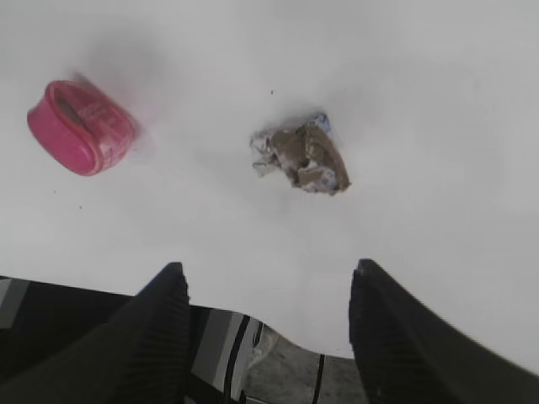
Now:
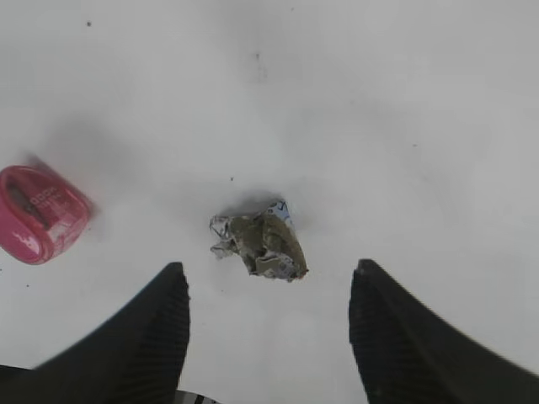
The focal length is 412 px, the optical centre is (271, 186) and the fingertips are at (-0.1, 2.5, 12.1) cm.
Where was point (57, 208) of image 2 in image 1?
[104, 125]
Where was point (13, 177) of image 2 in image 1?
[60, 90]
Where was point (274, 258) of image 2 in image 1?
[316, 170]
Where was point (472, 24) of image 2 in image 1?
out of view
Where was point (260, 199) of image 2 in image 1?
[301, 113]
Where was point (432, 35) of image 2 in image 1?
out of view
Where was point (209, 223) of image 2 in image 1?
[249, 141]
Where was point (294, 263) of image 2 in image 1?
[336, 176]
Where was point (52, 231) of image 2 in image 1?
[102, 144]
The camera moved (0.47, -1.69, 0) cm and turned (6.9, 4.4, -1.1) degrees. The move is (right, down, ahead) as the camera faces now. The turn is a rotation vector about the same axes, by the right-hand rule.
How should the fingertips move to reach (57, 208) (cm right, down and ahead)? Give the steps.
Same point in image 1: (104, 125)
Lens distortion: small
With the camera's turn undone = (104, 125) rotated by (-6.9, -4.4, 1.1) degrees = (69, 170)
Shift in y = 170 - 208 = -38 px
Pixels from centre = 170 - 186 = -16 px
Depth = (focal length * move down - pixels from centre * move ahead) / shift = (412 * (-1.69) - (-16) * 0) / (-38) = (-696.28 - 0) / (-38) = -696.28 / (-38) = 18.3 cm
Right of the camera = (x - centre x) * depth / focal length = (57 - 271) * 18.3 / 412 = -9.5 cm
Down from the camera = (y - centre y) * depth / focal length = (208 - 186) * 18.3 / 412 = 1.0 cm
From the fingertips = (right, down, depth) - fingertips = (-9.5, 1.0, 18.3) - (-0.1, 2.5, 12.1) = (-9.4, -1.5, 6.2) cm
Between the fingers? no
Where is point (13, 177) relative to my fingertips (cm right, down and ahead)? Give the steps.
Same point in image 1: (60, 90)
Lens distortion: small
With the camera's turn undone = (60, 90) rotated by (-6.9, -4.4, 1.1) degrees = (25, 134)
Shift in y = 134 - 177 = -43 px
Pixels from centre = 134 - 186 = -52 px
Depth = (focal length * move down - pixels from centre * move ahead) / shift = (412 * (-1.69) - (-52) * 0) / (-43) = (-696.28 - 0) / (-43) = -696.28 / (-43) = 16.2 cm
Right of the camera ~ -10.0 cm
Down from the camera ~ -0.4 cm
From the fingertips = (right, down, depth) - fingertips = (-10.0, -0.4, 16.2) - (-0.1, 2.5, 12.1) = (-9.9, -2.9, 4.1) cm
Between the fingers? no
